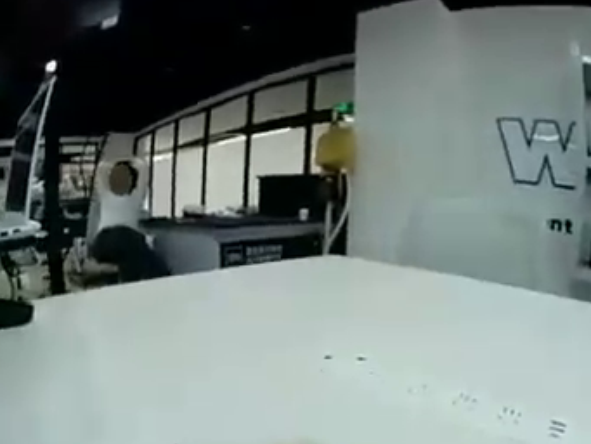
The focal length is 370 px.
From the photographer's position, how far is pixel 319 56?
12.412 ft

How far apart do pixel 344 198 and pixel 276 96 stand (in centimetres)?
216.2

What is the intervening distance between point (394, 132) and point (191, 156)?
3.349m

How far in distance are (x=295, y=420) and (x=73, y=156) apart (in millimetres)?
5412

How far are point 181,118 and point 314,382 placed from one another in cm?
558.0

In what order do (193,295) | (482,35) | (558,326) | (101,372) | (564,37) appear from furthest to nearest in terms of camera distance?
(482,35), (564,37), (193,295), (558,326), (101,372)

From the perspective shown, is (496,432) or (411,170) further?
(411,170)

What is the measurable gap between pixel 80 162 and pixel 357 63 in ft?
12.905

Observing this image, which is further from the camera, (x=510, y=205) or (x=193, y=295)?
(x=510, y=205)

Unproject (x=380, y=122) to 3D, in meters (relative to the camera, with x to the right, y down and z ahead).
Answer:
(0.638, -0.788, 2.728)

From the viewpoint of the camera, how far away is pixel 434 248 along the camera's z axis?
2513mm

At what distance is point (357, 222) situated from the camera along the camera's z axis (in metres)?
2.864

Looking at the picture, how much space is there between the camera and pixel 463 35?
2.315m

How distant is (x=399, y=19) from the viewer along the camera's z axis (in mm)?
2577

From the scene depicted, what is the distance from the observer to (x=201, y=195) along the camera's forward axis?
5054 millimetres

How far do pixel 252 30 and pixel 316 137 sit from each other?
1357 mm

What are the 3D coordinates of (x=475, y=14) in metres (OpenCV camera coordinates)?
(1.299, -1.655, 2.238)

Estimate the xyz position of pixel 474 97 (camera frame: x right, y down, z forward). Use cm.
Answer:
(122.8, -93.4, 229.8)

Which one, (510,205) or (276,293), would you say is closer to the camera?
(276,293)

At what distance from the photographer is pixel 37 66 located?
50.7 centimetres

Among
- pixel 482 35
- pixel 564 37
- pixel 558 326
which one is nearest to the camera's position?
pixel 558 326

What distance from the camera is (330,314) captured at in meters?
0.505

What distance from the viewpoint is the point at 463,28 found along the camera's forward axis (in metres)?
2.307
